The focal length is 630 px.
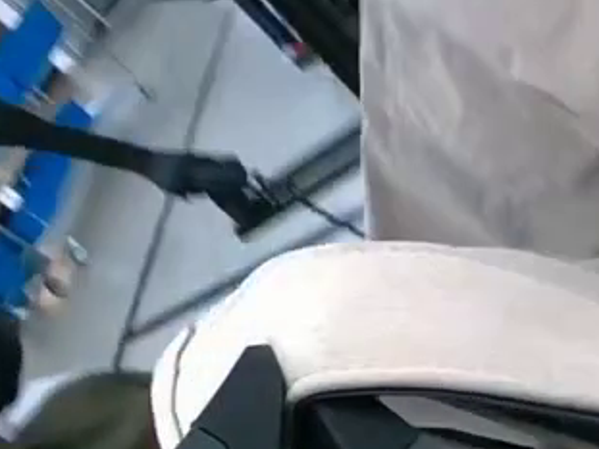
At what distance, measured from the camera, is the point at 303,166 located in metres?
0.86

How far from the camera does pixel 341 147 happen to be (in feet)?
2.69

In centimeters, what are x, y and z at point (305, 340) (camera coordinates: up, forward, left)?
(-1.9, 10.1, -0.1)

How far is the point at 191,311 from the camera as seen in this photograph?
98.14 inches

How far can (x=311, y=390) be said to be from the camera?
0.09m

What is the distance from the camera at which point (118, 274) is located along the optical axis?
3.25 metres

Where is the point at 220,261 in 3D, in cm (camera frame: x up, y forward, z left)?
(-15.5, 257.8, 33.4)

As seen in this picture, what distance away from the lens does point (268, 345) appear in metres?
0.10

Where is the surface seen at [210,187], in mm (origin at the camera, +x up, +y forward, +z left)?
(47, 825, 119)

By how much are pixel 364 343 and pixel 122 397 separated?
89.6cm

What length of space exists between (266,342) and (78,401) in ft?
3.05

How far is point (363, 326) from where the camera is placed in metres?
0.10

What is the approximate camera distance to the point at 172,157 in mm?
825

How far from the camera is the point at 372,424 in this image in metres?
0.08
